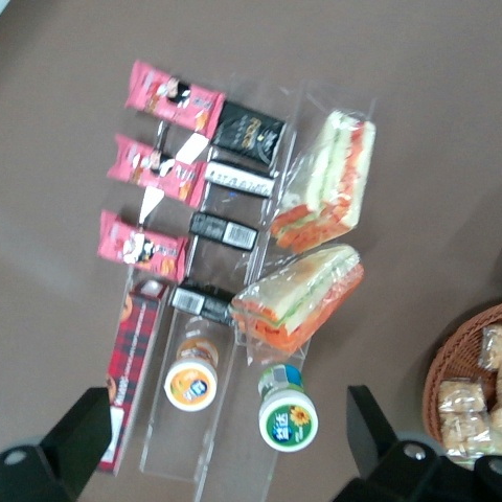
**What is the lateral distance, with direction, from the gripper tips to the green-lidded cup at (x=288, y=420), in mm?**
Right by 37 mm.

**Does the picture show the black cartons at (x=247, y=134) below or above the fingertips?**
Above.

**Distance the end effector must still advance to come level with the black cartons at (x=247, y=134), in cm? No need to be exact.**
31 cm.

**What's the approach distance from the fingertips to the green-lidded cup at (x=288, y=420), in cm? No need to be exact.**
20 cm.

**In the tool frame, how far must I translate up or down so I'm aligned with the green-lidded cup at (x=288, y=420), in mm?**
Down by 131 mm.

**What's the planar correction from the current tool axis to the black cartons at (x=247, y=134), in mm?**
Left by 3 mm; up by 144 mm.

